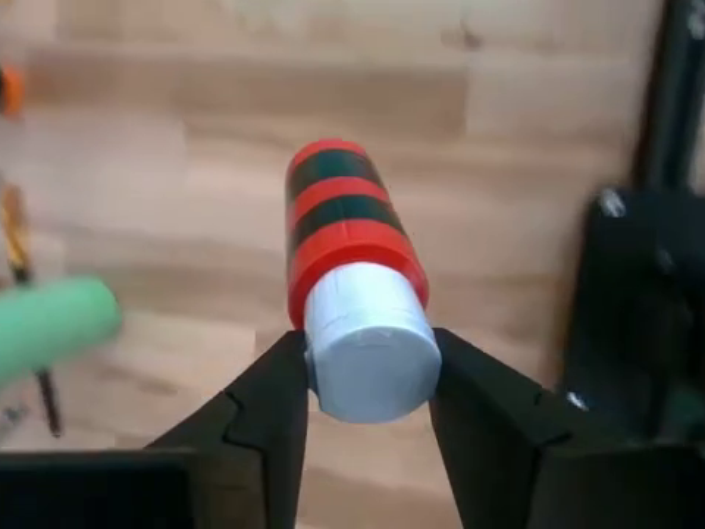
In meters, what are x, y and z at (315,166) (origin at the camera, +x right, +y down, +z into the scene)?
(-0.012, -0.030, 0.148)

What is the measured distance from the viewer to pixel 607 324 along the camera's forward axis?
0.813 ft

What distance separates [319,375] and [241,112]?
0.782ft

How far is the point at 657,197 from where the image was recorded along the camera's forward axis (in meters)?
0.24

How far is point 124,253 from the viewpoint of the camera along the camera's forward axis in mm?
314

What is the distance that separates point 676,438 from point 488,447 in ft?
0.76

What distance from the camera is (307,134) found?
28.4 cm

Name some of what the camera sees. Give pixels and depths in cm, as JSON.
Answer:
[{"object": "red-and-black striped bottle", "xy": [350, 241], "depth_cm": 10.4}]

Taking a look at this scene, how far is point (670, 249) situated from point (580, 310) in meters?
0.05

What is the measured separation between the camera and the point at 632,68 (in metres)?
0.25

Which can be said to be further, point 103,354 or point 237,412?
point 103,354

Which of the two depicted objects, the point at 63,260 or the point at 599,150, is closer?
the point at 599,150

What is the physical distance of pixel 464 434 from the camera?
0.266 feet

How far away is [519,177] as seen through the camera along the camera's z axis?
0.27 metres

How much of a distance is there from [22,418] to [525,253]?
1.231ft

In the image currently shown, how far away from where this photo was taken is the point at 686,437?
0.24m

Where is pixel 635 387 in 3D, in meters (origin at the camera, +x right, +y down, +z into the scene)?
(0.143, 0.062, 0.247)

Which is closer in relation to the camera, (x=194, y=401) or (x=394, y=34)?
(x=394, y=34)
